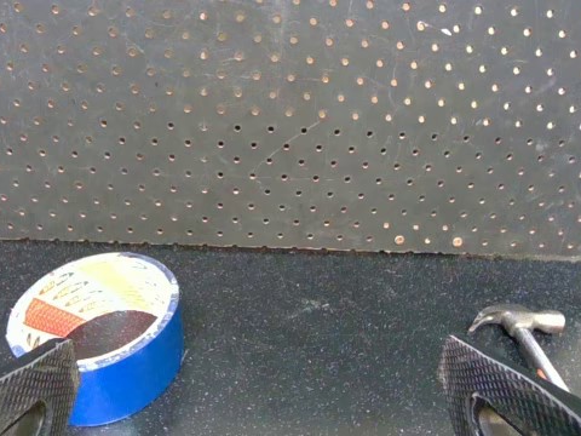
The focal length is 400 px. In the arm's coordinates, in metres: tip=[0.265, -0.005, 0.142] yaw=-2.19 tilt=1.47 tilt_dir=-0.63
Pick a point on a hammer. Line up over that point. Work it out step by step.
Hammer: pixel (521, 321)
Going straight down, the gripper lands: below the image
Gap right in the image ~ 0.183 m
Gap up in the image ~ 0.123 m
Image right, in the arm's axes = (cos(yaw), sin(yaw)) = (cos(-2.19), sin(-2.19)) = (-0.580, -0.814)
Image up, in the arm's axes = (-sin(yaw), cos(yaw)) = (0.814, -0.580)
Move = gap right * image right + gap up * image up = 0.183 * (-0.580, -0.814) + 0.123 * (0.814, -0.580) = (-0.006, -0.220) m
New position = tip + move = (0.265, -0.005) + (-0.006, -0.220) = (0.259, -0.225) m
Length of the move = sqrt((-0.006)**2 + (-0.220)**2) = 0.220 m
Already lined up (within 0.02 m)? 0.220 >= 0.02, so no
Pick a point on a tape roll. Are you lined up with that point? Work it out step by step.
Tape roll: pixel (101, 303)
Going straight down, the gripper lands: below the image
Gap right in the image ~ -0.104 m
Gap up in the image ~ 0.126 m
Image right, in the arm's axes = (cos(yaw), sin(yaw)) = (cos(-2.19), sin(-2.19)) = (-0.580, -0.814)
Image up, in the arm's axes = (-sin(yaw), cos(yaw)) = (0.814, -0.580)
Move = gap right * image right + gap up * image up = -0.104 * (-0.580, -0.814) + 0.126 * (0.814, -0.580) = (0.163, 0.012) m
New position = tip + move = (0.265, -0.005) + (0.163, 0.012) = (0.428, 0.007) m
Length of the move = sqrt(0.163**2 + 0.012**2) = 0.163 m
Lined up (within 0.02 m)? 0.163 >= 0.02, so no
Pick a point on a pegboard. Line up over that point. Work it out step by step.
Pegboard: pixel (340, 125)
Going straight down, the gripper lands: below the image
Gap right in the image ~ 0.060 m
Gap up in the image ~ 0.227 m
Image right, in the arm's axes = (cos(yaw), sin(yaw)) = (cos(-2.19), sin(-2.19)) = (-0.580, -0.814)
Image up, in the arm's axes = (-sin(yaw), cos(yaw)) = (0.814, -0.580)
Move = gap right * image right + gap up * image up = 0.060 * (-0.580, -0.814) + 0.227 * (0.814, -0.580) = (0.150, -0.180) m
New position = tip + move = (0.265, -0.005) + (0.150, -0.180) = (0.415, -0.185) m
Length of the move = sqrt(0.150**2 + (-0.180)**2) = 0.234 m
Already lined up (within 0.02 m)? 0.234 >= 0.02, so no
